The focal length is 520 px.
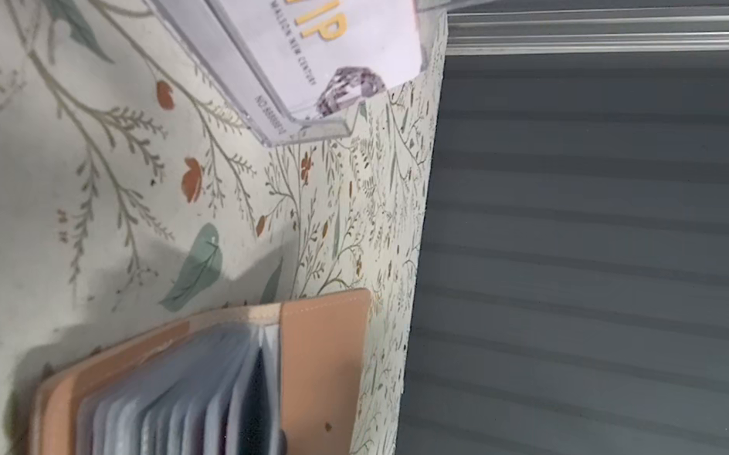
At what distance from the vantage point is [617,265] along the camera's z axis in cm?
71.3

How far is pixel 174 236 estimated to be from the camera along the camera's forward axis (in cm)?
13.4

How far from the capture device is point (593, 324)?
706mm

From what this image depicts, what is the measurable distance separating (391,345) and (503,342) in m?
0.230

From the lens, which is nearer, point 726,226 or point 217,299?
point 217,299

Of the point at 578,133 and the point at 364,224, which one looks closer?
the point at 364,224

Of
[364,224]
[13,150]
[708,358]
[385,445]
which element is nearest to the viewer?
[13,150]

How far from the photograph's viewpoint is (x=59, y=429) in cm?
8.7

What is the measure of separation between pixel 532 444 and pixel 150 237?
675 mm

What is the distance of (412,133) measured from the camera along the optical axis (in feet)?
1.765

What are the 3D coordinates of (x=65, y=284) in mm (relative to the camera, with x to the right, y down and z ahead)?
(-61, 11, 95)

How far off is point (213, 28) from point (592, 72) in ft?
2.371

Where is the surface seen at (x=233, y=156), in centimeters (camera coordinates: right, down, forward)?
(-4.3, -2.1, 16.3)

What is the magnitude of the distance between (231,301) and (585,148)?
0.664 meters

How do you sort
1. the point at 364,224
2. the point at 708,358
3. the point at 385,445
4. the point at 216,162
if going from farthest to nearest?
the point at 708,358 > the point at 385,445 > the point at 364,224 > the point at 216,162

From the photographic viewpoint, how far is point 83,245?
0.099 meters

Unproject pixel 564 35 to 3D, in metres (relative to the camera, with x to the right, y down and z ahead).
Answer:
(0.251, -0.234, 0.760)

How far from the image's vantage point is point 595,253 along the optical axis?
720 millimetres

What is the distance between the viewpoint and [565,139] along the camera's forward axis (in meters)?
0.749

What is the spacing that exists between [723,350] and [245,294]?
67.3cm

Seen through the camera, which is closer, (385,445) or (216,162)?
(216,162)

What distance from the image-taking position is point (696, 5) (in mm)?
724

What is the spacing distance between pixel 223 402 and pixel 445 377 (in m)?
0.649
